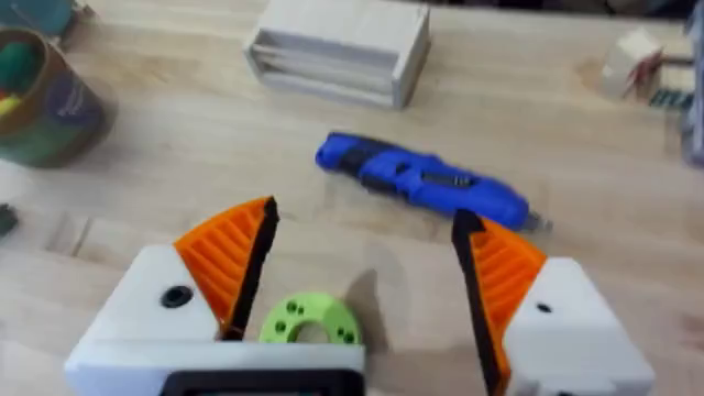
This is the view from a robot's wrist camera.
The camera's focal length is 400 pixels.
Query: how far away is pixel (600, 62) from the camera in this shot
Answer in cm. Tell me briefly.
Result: 44.0 cm from the camera.
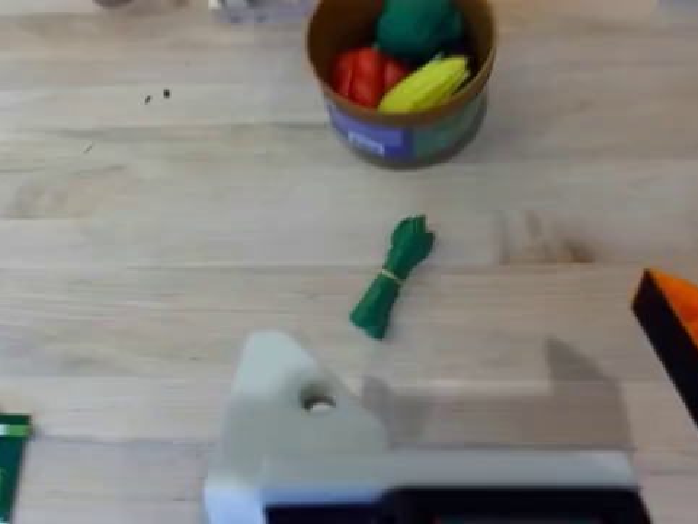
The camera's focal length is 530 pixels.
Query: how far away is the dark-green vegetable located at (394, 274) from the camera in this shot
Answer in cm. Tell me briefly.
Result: 40.3 cm from the camera.
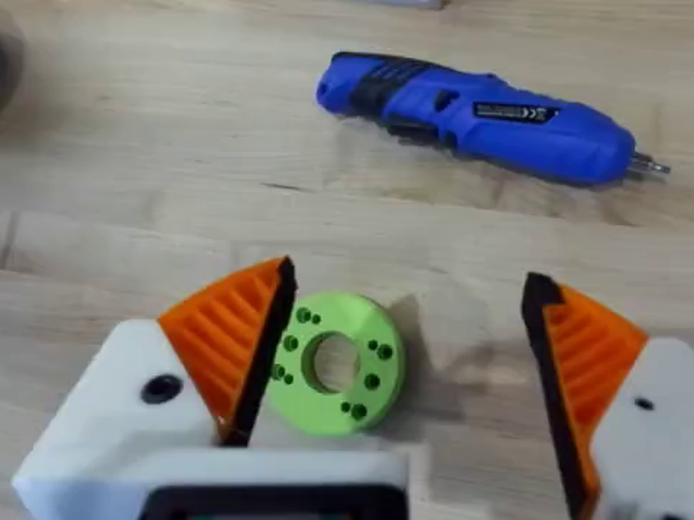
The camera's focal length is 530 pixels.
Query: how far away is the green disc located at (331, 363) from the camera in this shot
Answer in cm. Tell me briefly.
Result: 34.3 cm from the camera.
